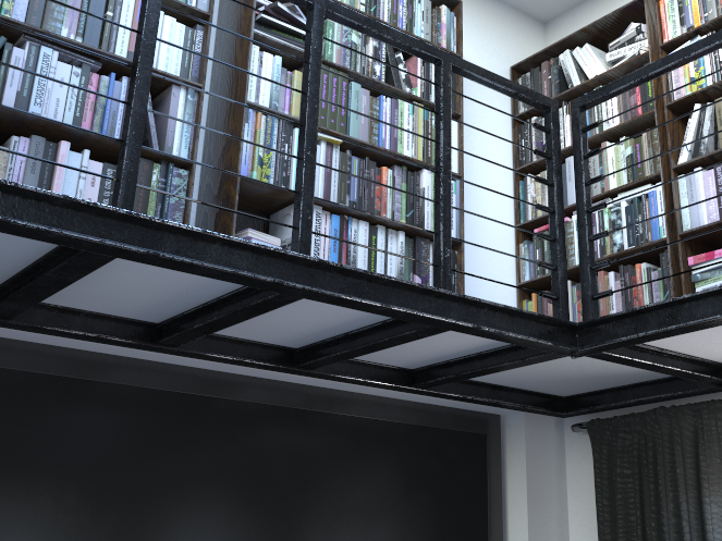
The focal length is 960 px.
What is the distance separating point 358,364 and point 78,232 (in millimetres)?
1665

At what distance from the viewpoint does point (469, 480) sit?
164 inches

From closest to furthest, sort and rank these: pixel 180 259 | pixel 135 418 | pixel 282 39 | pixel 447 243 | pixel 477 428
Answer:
pixel 180 259 < pixel 447 243 < pixel 135 418 < pixel 282 39 < pixel 477 428

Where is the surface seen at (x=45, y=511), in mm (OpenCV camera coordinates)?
(-959, 728, 3122)

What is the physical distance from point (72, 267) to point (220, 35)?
153 cm

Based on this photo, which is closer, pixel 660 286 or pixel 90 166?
pixel 90 166

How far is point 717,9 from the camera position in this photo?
12.4 feet

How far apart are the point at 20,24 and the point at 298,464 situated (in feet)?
5.97

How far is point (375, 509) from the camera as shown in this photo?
384 centimetres

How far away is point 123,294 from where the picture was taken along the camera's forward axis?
9.65 feet

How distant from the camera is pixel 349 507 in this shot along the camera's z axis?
3.77 metres

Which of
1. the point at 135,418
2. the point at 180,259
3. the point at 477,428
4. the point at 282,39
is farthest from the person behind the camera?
the point at 477,428

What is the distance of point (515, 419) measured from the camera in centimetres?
431

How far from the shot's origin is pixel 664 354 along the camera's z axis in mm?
3463

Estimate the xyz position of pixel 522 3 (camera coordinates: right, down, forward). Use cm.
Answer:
(84, -139, 488)

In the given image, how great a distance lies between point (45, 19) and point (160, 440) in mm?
1433

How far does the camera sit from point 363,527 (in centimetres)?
379

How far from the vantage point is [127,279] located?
2.79 m

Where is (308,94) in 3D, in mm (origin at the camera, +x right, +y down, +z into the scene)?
(-150, -505, 2751)

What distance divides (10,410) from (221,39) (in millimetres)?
1524

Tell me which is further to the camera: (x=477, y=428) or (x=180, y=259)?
(x=477, y=428)

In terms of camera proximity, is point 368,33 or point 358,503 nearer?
point 368,33

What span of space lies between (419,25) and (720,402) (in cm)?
196
